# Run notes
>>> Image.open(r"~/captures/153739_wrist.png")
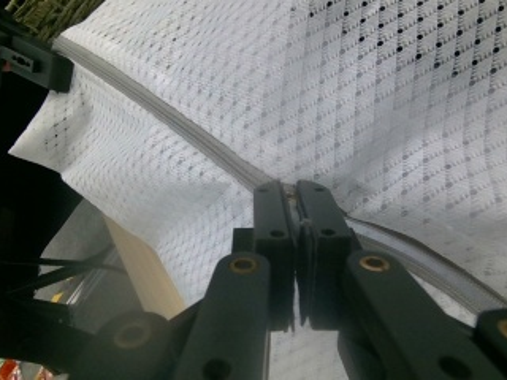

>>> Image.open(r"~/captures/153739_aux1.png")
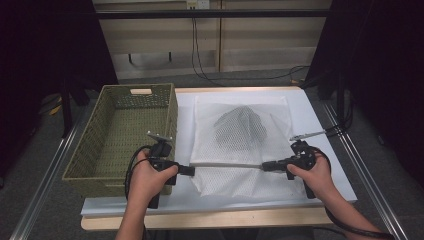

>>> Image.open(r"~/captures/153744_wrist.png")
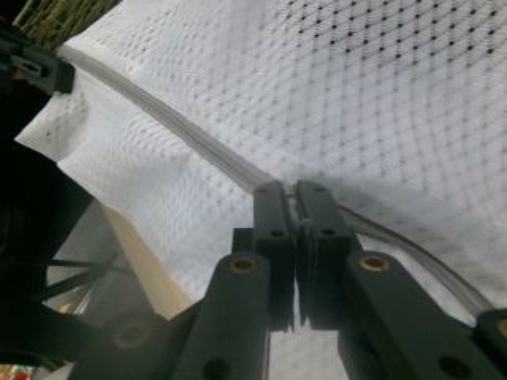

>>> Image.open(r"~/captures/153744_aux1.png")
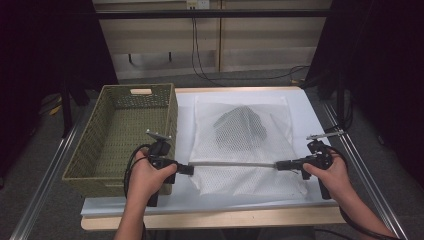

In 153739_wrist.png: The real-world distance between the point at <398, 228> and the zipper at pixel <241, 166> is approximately 6.3 cm.
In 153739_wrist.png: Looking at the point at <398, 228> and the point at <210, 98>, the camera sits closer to the point at <398, 228>.
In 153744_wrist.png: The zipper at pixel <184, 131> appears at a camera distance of 16.2 cm.
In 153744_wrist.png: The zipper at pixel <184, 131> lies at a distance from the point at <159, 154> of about 1.9 cm.
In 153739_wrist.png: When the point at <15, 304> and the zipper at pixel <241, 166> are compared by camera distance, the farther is the point at <15, 304>.
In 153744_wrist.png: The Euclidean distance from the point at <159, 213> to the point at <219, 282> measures 11.9 cm.
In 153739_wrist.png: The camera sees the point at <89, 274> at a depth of 159.5 cm.
